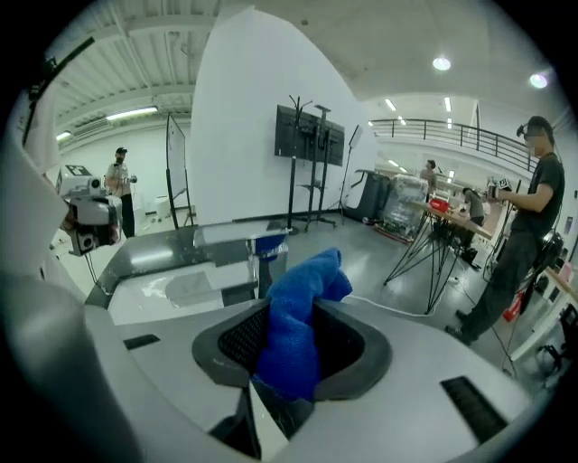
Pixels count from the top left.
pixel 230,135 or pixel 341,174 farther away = pixel 341,174
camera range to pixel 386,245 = 179 cm
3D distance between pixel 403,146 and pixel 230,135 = 571 cm
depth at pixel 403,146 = 368 cm
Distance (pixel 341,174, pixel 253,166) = 176 cm
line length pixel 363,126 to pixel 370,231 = 239 cm
